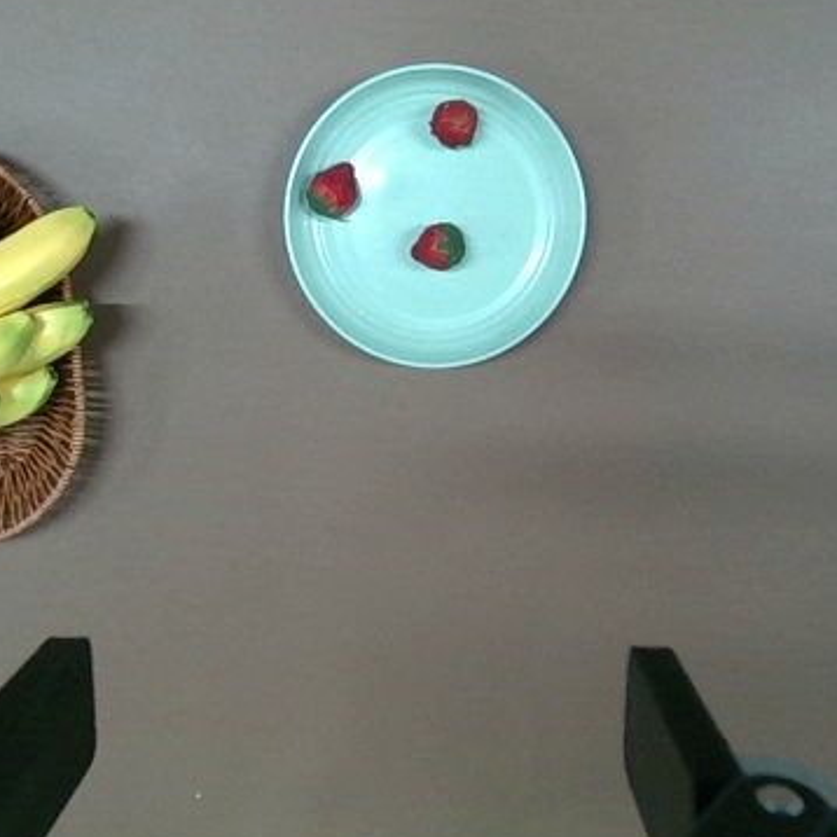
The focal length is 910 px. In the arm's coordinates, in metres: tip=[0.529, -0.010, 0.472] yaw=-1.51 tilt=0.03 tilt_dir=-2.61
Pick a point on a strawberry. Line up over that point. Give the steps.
Strawberry: pixel (440, 246)
Spot straight below the gripper: (395, 366)
Gap right in the image ~ 0.032 m
Gap up in the image ~ 0.083 m
Image right, in the arm's axes = (cos(yaw), sin(yaw)) = (cos(-1.51), sin(-1.51)) = (0.061, -0.998)
Image up, in the arm's axes = (-sin(yaw), cos(yaw)) = (0.998, 0.061)
Move = gap right * image right + gap up * image up = 0.032 * (0.061, -0.998) + 0.083 * (0.998, 0.061) = (0.085, -0.027) m
Target = tip + move = (0.529, -0.010) + (0.085, -0.027) = (0.614, -0.037) m
Length of the move = sqrt(0.085**2 + (-0.027)**2) = 0.089 m
Already lined up (within 0.02 m)? 0.089 >= 0.02, so no
